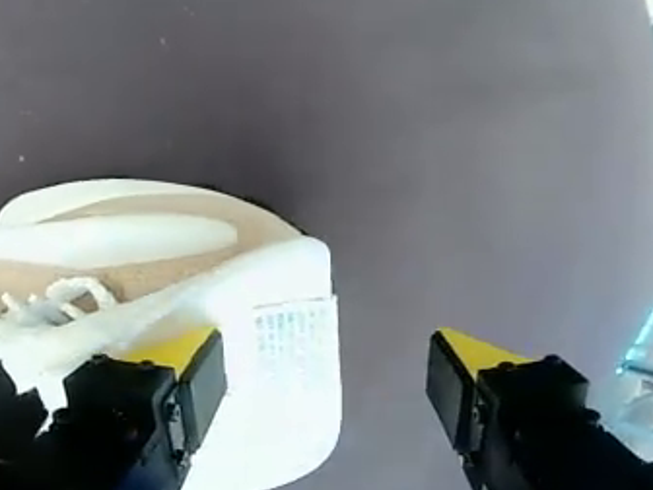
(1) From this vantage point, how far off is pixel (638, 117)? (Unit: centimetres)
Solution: 41.4 centimetres or so.
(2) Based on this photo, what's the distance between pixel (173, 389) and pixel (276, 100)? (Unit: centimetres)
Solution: 13.6 centimetres or so.
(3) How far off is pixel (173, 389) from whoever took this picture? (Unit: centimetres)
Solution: 7.8 centimetres, roughly.
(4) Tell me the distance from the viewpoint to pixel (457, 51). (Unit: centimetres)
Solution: Pixel (457, 51) sits about 22.3 centimetres away.
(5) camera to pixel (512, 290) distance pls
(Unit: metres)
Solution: Approximately 0.290 metres.
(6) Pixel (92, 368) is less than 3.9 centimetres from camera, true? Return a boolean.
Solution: False
